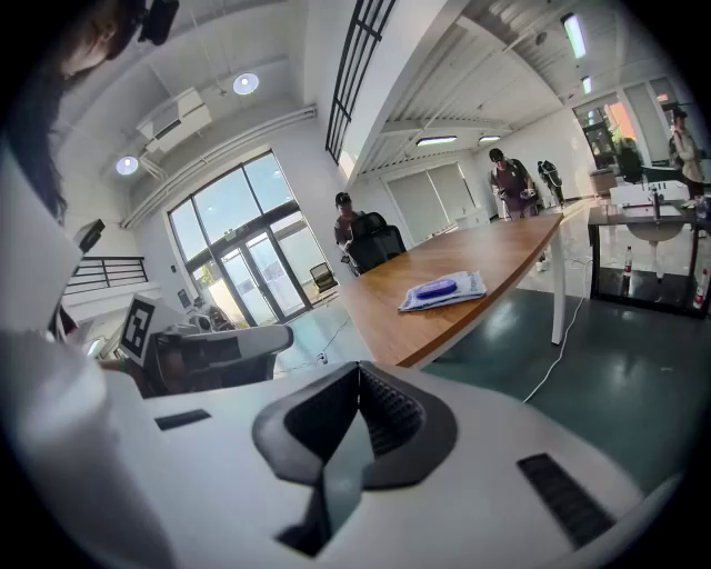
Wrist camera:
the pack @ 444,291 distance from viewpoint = 15.2 in
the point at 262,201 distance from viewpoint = 151.5 in
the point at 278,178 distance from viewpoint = 150.6 in
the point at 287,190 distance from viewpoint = 154.8 in
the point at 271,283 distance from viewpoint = 165.4 in
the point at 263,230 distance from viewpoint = 157.1 in
